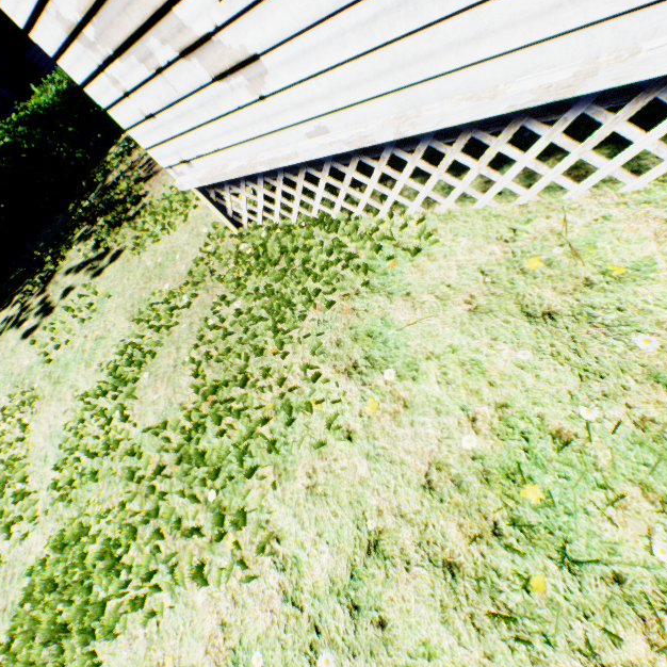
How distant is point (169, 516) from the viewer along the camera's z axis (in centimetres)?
253

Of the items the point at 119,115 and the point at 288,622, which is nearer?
the point at 288,622

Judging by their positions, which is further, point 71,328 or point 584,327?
point 71,328

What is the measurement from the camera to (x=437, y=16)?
174 centimetres

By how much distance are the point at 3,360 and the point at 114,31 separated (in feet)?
22.0

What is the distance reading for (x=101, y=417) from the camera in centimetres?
385

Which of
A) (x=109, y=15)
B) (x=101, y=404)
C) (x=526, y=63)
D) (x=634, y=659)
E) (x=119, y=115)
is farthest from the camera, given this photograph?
(x=101, y=404)

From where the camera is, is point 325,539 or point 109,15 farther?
point 109,15

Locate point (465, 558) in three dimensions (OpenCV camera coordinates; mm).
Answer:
(658, 1127, 1698)

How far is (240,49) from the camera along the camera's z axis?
2314 millimetres

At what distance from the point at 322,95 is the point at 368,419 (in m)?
2.25

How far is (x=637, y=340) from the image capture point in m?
1.74

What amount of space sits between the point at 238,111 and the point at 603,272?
9.50 feet

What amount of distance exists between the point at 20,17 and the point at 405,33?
328 cm

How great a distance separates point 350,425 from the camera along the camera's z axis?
2320 millimetres

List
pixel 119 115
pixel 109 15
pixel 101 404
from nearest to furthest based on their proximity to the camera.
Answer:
pixel 109 15 → pixel 119 115 → pixel 101 404

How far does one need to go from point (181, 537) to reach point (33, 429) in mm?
3788

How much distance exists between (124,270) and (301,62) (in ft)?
17.6

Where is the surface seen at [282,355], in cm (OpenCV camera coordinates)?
(-43, 19, 292)

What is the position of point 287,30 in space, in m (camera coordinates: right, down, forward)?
(-0.28, -1.84, 2.08)

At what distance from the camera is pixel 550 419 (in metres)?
1.79

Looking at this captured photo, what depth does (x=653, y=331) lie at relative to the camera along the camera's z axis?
1.78 metres

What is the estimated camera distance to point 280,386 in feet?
9.02
